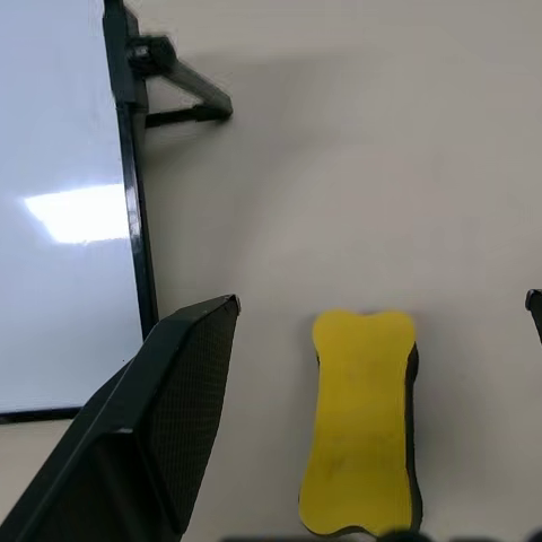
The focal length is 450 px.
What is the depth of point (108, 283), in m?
0.17
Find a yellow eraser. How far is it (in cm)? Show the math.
Pixel: (358, 424)
Endpoints: (314, 422), (412, 422)
Size in the image = 412 - 314 = 98 px
True size ~ 3.3 cm
Depth = focal length * true size / size in the image = 450 * 3.3 / 98 = 15.2 cm
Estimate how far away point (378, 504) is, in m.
0.14
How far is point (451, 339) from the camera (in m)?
0.17
